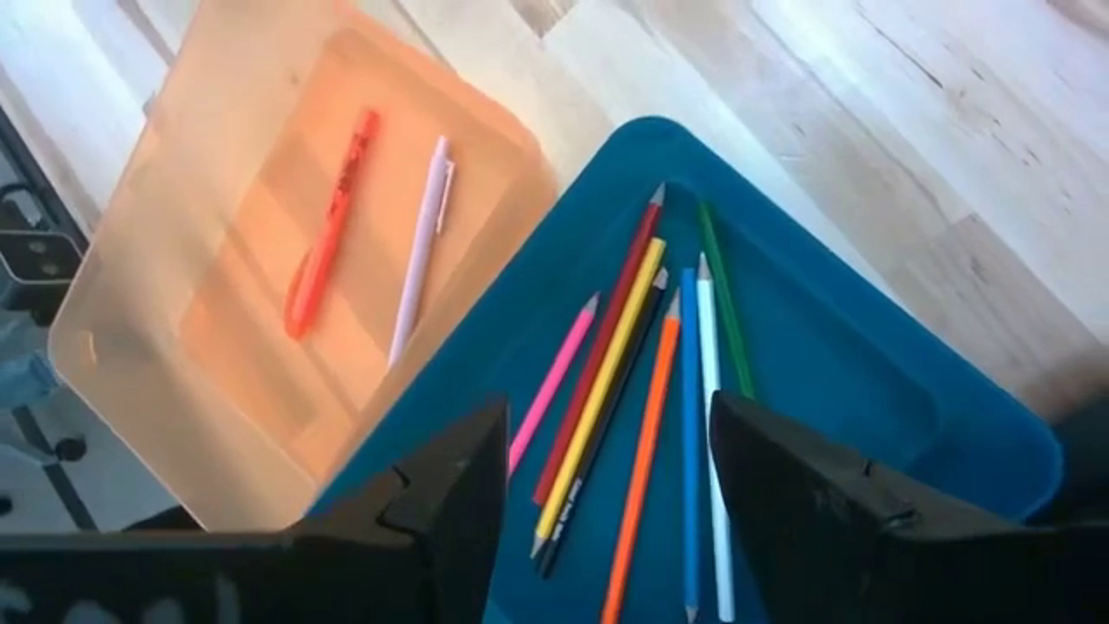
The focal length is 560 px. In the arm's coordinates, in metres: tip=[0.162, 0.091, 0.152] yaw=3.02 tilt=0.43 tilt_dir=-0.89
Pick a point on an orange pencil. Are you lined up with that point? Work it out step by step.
Orange pencil: at (661, 378)
Going straight down, the gripper lands at: (685, 333)
Offset right in the image ≈ -0.011 m
Offset up in the image ≈ -0.023 m
Image right, in the arm's axes = (cos(yaw), sin(yaw)) = (cos(3.02), sin(3.02)) = (-0.993, 0.121)
Image up, in the arm's axes = (-sin(yaw), cos(yaw)) = (-0.121, -0.993)
Move = offset right × image right + offset up × image up = -0.011 × (-0.993, 0.121) + (-0.023) × (-0.121, -0.993) = (0.014, 0.022) m
New position = tip + move = (0.162, 0.091) + (0.014, 0.022) = (0.176, 0.113) m
Distance to move = √(0.014² + 0.022²) = 0.026 m
Lined up (within 0.02 m)? 0.026 ≥ 0.02, so no
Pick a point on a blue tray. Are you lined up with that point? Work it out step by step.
Blue tray: at (860, 375)
Going straight down, the gripper lands at: (685, 333)
Offset right in the image ≈ 0.076 m
Offset up in the image ≈ -0.018 m
Image right, in the arm's axes = (cos(yaw), sin(yaw)) = (cos(3.02), sin(3.02)) = (-0.993, 0.121)
Image up, in the arm's axes = (-sin(yaw), cos(yaw)) = (-0.121, -0.993)
Move = offset right × image right + offset up × image up = 0.076 × (-0.993, 0.121) + (-0.018) × (-0.121, -0.993) = (-0.073, 0.027) m
New position = tip + move = (0.162, 0.091) + (-0.073, 0.027) = (0.089, 0.118) m
Distance to move = √((-0.073)² + 0.027²) = 0.078 m
Lined up (within 0.02 m)? 0.078 ≥ 0.02, so no
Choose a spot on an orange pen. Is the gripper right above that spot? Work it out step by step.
Orange pen: at (309, 278)
Going straight down, the gripper lands at: (685, 333)
Offset right in the image ≈ -0.216 m
Offset up in the image ≈ 0.026 m
Image right, in the arm's axes = (cos(yaw), sin(yaw)) = (cos(3.02), sin(3.02)) = (-0.993, 0.121)
Image up, in the arm's axes = (-sin(yaw), cos(yaw)) = (-0.121, -0.993)
Move = offset right × image right + offset up × image up = -0.216 × (-0.993, 0.121) + 0.026 × (-0.121, -0.993) = (0.211, -0.052) m
New position = tip + move = (0.162, 0.091) + (0.211, -0.052) = (0.373, 0.039) m
Distance to move = √(0.211² + (-0.052)²) = 0.217 m
Lined up (within 0.02 m)? 0.217 ≥ 0.02, so no
